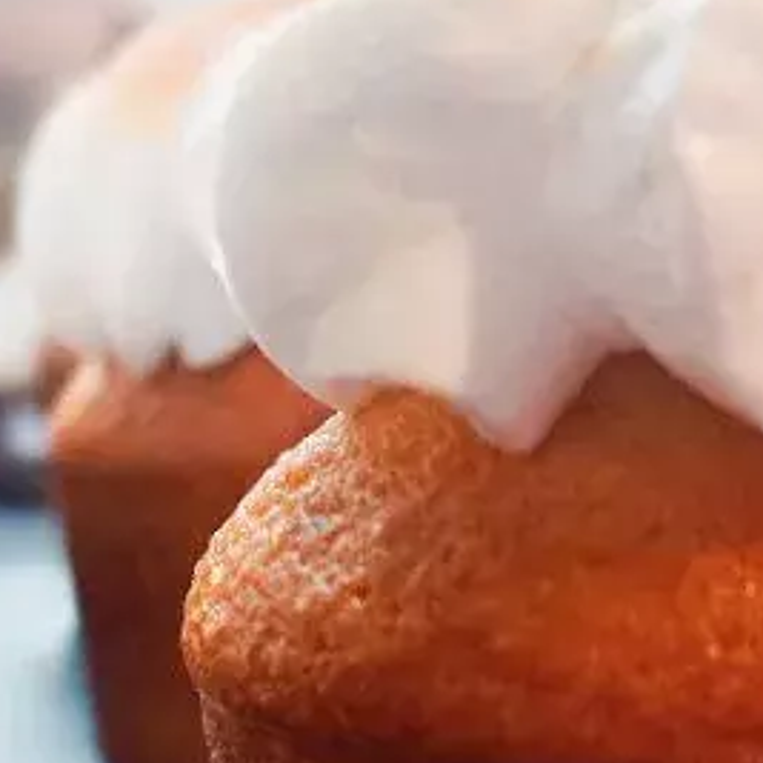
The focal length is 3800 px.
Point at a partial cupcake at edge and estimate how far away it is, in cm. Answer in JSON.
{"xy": [147, 384], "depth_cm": 37.1}
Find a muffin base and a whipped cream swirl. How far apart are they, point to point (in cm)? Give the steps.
Muffin base: at (152, 555), depth ≈ 37.3 cm
Whipped cream swirl: at (138, 195), depth ≈ 37.2 cm
Gap across the image ≈ 3.5 cm
Depth gap = 37.3 − 37.2 = 0.1 cm
Distance = √(gap across the image² + depth gap²) = √(3.5² + 0.1²) = 3.5 cm
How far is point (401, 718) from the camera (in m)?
0.268
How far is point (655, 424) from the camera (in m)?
0.270
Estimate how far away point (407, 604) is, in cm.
27.0
